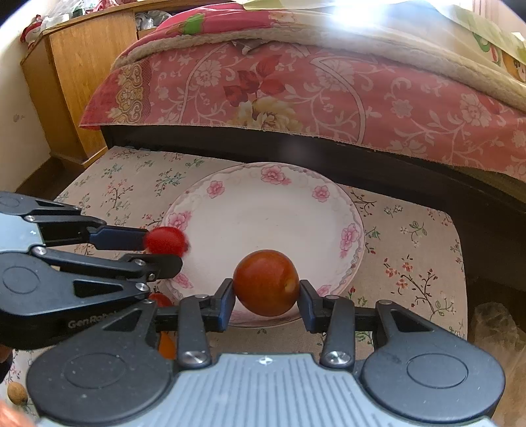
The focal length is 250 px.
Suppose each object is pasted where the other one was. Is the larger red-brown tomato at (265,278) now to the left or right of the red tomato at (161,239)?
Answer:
left
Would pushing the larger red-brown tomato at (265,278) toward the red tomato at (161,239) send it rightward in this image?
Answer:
no
